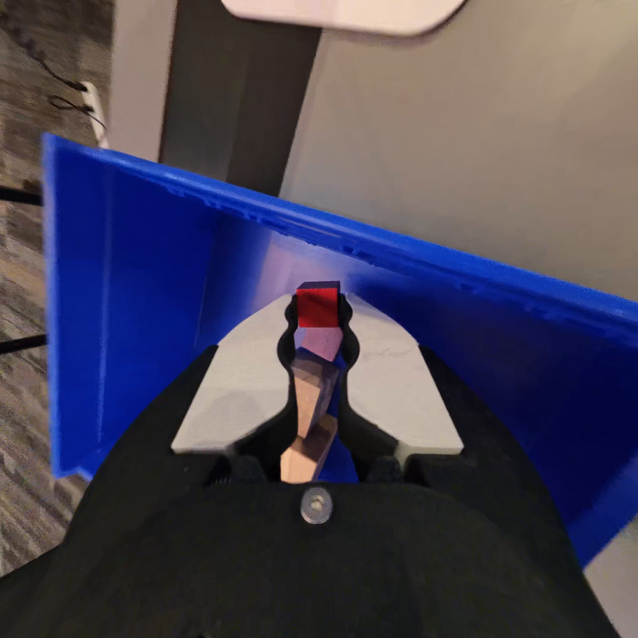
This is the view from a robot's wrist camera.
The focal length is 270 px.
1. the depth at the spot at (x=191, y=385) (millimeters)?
Around 77 mm.
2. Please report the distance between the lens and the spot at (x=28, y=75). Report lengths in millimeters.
Somewhere near 1286 mm.
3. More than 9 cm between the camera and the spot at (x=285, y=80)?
Yes
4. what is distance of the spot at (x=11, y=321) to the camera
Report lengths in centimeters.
Somewhere near 177.9 cm.
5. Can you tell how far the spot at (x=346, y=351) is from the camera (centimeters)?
About 10.3 cm.
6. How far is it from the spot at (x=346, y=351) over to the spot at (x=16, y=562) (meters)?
About 4.529 m apart.
